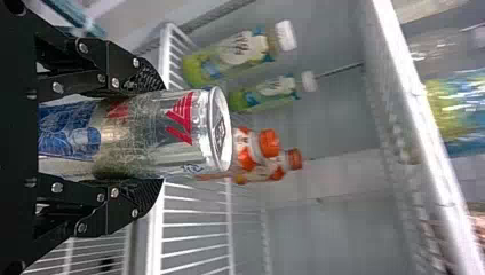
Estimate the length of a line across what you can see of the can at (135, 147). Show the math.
Actual size ≈ 4.9 cm
Endpoints: (131, 99), (138, 178)
Apparent size = √((138 − 131)² + (178 − 99)²) = 79 px
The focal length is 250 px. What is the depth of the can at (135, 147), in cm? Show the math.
Depth = focal length × actual size / apparent size = 250 × 4.9 / 79 = 15.5 cm
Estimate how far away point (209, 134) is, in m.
0.140
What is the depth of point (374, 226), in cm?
48.1
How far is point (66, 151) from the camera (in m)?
0.149
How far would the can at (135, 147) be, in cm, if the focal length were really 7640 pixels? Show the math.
Depth = focal length × actual size / apparent size = 7640 × 4.9 / 79 = 473.9 cm
